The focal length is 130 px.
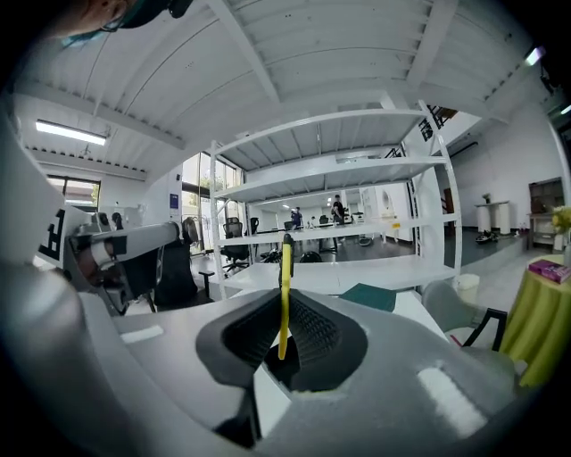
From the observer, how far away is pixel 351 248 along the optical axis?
3.37 m

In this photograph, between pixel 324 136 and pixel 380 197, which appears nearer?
pixel 324 136

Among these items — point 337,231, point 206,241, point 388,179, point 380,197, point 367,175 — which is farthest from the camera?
point 206,241

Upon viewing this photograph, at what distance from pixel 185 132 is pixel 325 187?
2462mm

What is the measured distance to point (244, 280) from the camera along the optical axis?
42.74 inches

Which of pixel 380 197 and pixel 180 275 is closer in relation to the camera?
pixel 180 275

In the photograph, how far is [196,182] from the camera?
446.6cm

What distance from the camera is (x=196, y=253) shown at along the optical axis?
4499mm

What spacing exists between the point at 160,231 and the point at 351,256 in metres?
3.04

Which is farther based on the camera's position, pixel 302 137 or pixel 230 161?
pixel 230 161

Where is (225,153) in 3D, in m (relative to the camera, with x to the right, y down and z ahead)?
(-0.569, -0.663, 1.118)

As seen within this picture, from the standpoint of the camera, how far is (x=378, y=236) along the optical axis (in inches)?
161.36

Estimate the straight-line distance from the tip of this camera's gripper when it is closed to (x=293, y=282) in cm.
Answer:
96.4

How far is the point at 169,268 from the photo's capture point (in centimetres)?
109.5

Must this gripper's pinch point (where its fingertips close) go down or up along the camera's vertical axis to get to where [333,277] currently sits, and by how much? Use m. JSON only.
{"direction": "down", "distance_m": 0.367}

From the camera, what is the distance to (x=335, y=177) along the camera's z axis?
3.190 feet

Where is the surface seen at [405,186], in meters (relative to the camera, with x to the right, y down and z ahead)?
(2.736, -0.868, 2.444)

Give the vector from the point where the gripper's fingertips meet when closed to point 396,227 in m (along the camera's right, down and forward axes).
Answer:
(0.690, -0.033, 0.594)

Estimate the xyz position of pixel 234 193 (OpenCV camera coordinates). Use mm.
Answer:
(-421, -249, 1042)

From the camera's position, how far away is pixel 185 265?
1234mm

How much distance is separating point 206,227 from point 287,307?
5.71m

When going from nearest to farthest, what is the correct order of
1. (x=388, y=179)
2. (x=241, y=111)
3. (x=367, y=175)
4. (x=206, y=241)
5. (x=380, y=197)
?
(x=367, y=175)
(x=388, y=179)
(x=241, y=111)
(x=380, y=197)
(x=206, y=241)

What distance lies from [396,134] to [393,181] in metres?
0.47

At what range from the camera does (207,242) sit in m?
4.88

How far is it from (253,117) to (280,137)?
102.1cm

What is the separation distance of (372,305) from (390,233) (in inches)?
161.12

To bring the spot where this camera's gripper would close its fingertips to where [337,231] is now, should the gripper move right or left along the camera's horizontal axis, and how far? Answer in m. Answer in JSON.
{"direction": "right", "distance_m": 0.327}
